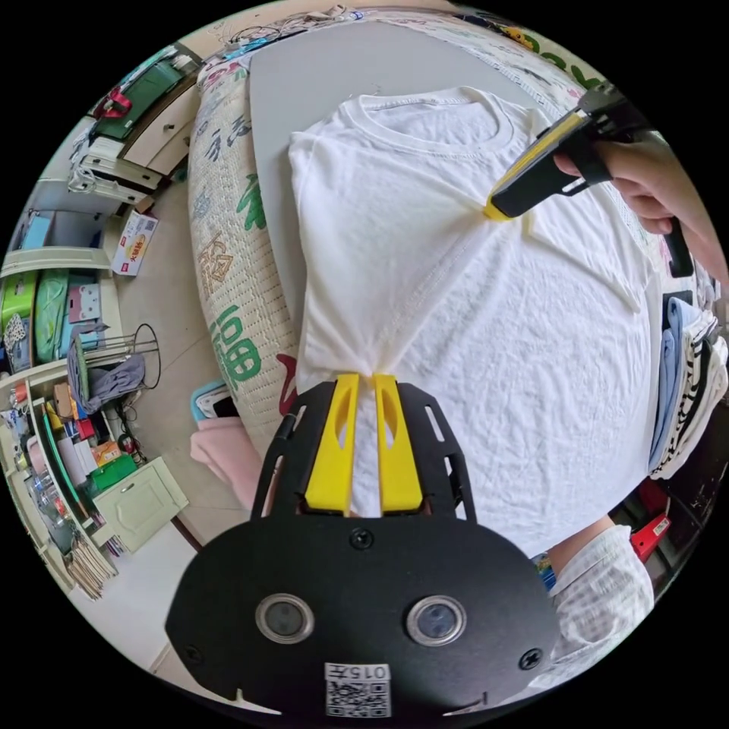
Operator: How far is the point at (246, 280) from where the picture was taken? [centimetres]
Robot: The point at (246, 280) lies at roughly 25.7 centimetres from the camera.
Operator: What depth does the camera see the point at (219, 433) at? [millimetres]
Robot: Looking through the camera, the point at (219, 433) is about 472 millimetres away.
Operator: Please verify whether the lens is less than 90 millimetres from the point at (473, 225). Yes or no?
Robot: no
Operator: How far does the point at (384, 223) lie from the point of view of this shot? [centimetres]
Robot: The point at (384, 223) sits 19.8 centimetres from the camera.
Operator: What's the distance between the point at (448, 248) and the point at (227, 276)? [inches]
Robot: The distance of the point at (448, 248) from the point at (227, 276) is about 11.9 inches.
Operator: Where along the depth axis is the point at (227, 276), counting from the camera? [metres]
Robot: From where the picture was taken, the point at (227, 276) is about 0.259 metres away.
